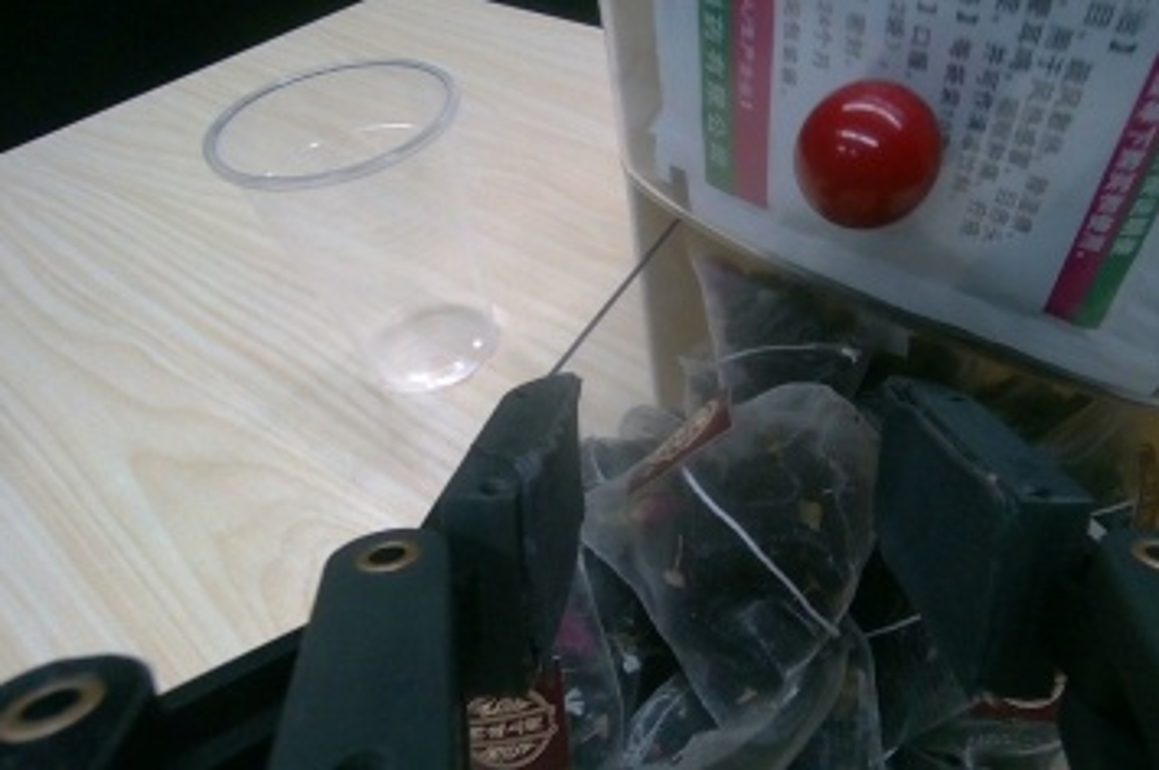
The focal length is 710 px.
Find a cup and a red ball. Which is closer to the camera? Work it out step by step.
Cup: pixel (331, 141), depth ≈ 22.4 cm
Red ball: pixel (870, 141), depth ≈ 8.2 cm
Comparison: 8.2 < 22.4
Closer: red ball
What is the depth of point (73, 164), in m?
0.382
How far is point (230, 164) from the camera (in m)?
0.192
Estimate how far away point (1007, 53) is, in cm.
7.7
